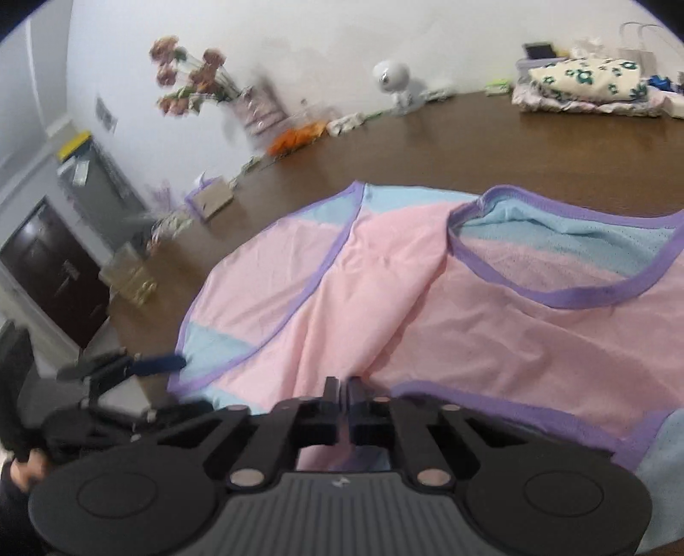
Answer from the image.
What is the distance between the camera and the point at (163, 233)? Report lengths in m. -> Maybe 1.868 m.
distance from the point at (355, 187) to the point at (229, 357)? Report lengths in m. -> The distance is about 0.233 m.
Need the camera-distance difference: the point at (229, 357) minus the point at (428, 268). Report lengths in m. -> About 0.050 m further away.
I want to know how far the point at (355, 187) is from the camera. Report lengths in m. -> It's 0.349 m away.
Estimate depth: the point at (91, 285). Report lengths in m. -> 3.012 m, roughly.
